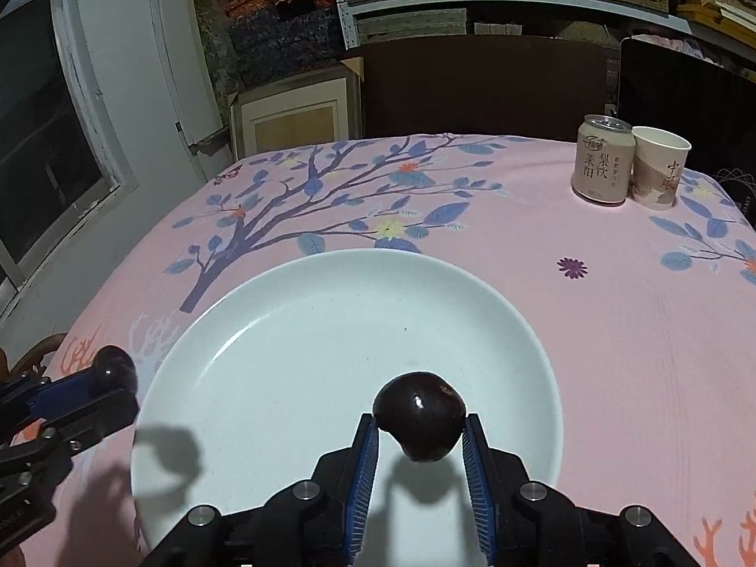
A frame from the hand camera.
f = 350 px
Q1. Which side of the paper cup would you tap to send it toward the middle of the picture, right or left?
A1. right

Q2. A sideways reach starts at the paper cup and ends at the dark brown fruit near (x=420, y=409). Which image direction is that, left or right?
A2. left

